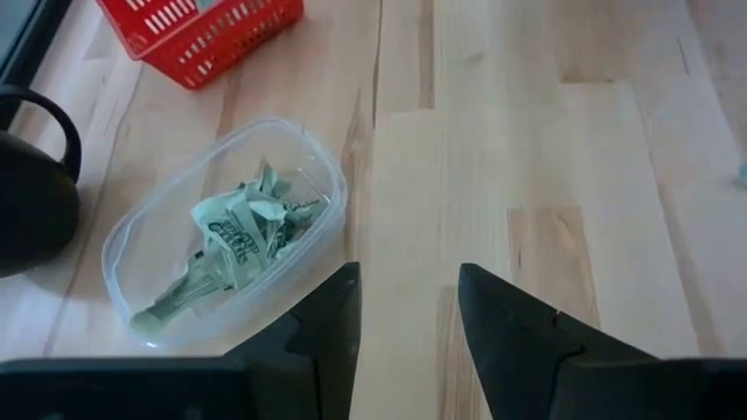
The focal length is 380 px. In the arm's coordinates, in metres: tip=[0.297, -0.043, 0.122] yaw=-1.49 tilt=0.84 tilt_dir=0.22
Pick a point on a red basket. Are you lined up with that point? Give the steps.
Red basket: at (190, 41)
Spot straight below the gripper: (427, 342)
Gap right in the picture ≈ -0.166 m
Gap up in the picture ≈ 0.218 m
Picture right, in the arm's axes = (cos(yaw), sin(yaw)) = (cos(-1.49), sin(-1.49)) = (0.081, -0.997)
Picture up, in the arm's axes = (-sin(yaw), cos(yaw)) = (0.997, 0.081)
Move = gap right * picture right + gap up * picture up = -0.166 * (0.081, -0.997) + 0.218 * (0.997, 0.081) = (0.204, 0.183) m
New position = tip + move = (0.297, -0.043) + (0.204, 0.183) = (0.501, 0.140) m
Length of the move = sqrt(0.204^2 + 0.183^2) = 0.274 m
Lined up (within 0.02 m)? 0.274 >= 0.02, so no
